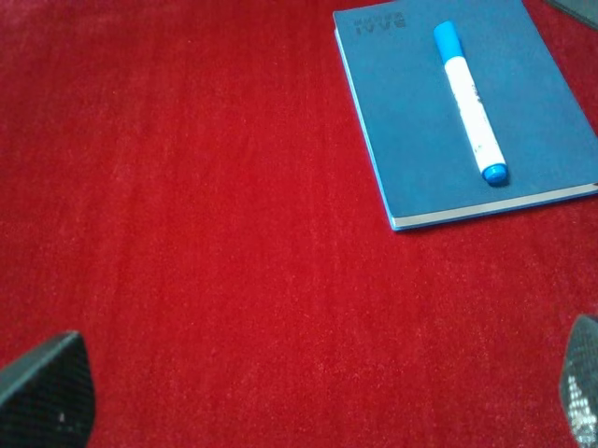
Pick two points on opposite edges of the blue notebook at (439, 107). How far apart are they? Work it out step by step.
Actual size: about 15.3 cm
Edge pixels: (361, 123), (566, 83)
Apparent size = sqrt((566 - 361)^2 + (123 - 83)^2) = 209 px
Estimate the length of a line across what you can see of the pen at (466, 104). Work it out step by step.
Actual size: about 1.5 cm
Edge pixels: (458, 108), (479, 100)
Apparent size = sqrt((479 - 458)^2 + (108 - 100)^2) = 22 px
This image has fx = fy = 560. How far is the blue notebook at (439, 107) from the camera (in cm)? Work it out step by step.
Distance = focal length * actual size / apparent size = 560 * 15.3 / 209 = 41.0 cm
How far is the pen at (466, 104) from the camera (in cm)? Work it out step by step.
Distance = focal length * actual size / apparent size = 560 * 1.5 / 22 = 38.2 cm
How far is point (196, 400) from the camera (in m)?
0.34
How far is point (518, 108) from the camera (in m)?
0.41
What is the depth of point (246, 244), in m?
0.39
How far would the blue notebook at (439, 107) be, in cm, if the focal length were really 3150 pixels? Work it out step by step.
Distance = focal length * actual size / apparent size = 3150 * 15.3 / 209 = 230.6 cm
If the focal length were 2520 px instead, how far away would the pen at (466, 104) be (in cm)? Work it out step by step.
Distance = focal length * actual size / apparent size = 2520 * 1.5 / 22 = 171.8 cm
